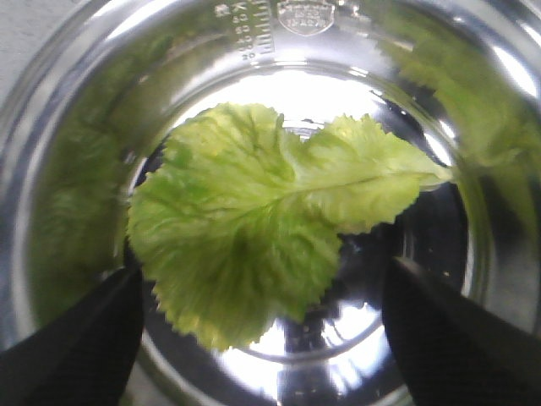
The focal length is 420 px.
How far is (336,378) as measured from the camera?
0.208 m

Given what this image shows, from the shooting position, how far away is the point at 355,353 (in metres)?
0.208

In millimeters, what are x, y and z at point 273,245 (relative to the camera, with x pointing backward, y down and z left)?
(-211, 31, -7)

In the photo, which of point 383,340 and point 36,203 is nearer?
point 36,203

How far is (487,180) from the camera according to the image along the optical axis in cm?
22.2

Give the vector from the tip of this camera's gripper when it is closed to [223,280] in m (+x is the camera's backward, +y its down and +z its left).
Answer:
(-0.095, 0.019, 0.019)

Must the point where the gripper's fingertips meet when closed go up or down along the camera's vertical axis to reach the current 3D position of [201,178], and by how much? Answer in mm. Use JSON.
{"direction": "up", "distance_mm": 34}

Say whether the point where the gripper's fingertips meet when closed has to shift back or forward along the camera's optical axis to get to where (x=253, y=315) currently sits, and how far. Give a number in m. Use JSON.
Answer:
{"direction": "forward", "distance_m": 0.081}

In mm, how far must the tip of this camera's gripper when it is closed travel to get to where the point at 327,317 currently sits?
102

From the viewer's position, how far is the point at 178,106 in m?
0.232

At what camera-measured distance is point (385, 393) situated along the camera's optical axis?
0.197m

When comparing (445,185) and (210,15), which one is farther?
(445,185)

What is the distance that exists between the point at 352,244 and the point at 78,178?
137 mm

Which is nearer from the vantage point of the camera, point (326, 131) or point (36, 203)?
point (36, 203)

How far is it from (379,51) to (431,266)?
11.0cm

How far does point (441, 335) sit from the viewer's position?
8.6 cm

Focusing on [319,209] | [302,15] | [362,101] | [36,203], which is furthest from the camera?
[362,101]

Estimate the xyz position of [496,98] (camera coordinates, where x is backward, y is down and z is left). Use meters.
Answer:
(-0.172, -0.036, -0.097)

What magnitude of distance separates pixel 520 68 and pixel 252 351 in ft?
0.553

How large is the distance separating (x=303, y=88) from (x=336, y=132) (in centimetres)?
3.3

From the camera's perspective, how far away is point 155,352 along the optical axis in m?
0.213

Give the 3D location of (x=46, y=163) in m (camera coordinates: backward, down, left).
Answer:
(-0.182, -0.009, 0.093)

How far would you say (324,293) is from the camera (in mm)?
200

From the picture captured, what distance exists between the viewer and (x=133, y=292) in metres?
0.107

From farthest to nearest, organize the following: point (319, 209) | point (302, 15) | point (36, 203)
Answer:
point (319, 209), point (302, 15), point (36, 203)

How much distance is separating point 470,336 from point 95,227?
0.188 m

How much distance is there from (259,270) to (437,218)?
98 mm
